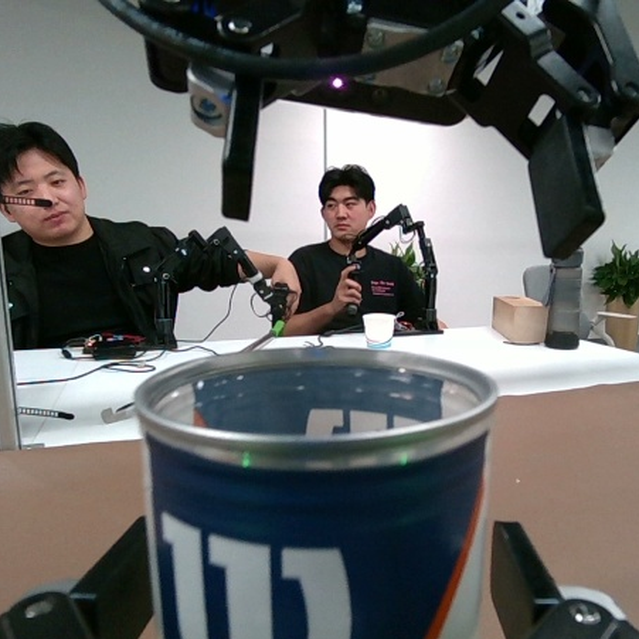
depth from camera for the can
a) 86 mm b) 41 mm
a)
